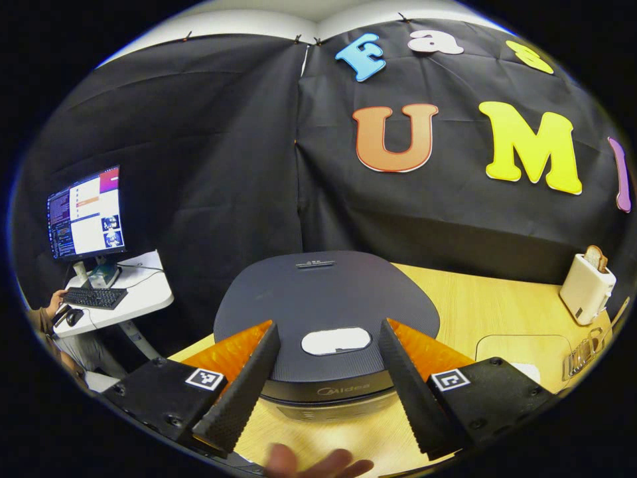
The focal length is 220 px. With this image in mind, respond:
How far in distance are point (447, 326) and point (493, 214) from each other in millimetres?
361

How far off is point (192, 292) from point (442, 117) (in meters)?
1.197

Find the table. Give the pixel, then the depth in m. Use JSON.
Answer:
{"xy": [497, 312], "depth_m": 0.323}

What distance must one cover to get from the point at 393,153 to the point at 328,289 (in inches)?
22.30

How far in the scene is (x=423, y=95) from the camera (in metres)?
0.447

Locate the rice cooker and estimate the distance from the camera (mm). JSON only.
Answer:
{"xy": [324, 312], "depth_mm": 164}

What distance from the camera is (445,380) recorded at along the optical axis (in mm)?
55

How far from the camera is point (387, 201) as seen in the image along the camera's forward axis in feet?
2.030

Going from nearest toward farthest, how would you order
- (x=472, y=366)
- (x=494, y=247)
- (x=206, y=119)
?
(x=472, y=366), (x=494, y=247), (x=206, y=119)

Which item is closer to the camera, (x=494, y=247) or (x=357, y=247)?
(x=494, y=247)

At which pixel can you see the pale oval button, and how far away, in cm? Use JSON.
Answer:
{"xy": [336, 340], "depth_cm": 13.3}

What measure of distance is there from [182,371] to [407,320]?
158 mm

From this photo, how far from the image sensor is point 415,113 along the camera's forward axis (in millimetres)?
489

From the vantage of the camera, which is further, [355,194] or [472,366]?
[355,194]

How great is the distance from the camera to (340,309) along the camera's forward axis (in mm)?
167

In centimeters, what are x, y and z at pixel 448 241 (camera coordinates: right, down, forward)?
(37.9, 0.7, 53.3)

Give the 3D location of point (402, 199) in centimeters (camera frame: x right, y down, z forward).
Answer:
(25.1, -13.6, 58.9)

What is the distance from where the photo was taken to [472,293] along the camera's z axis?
41.4cm

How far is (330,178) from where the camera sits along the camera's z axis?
0.723 m

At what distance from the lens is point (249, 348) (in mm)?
105
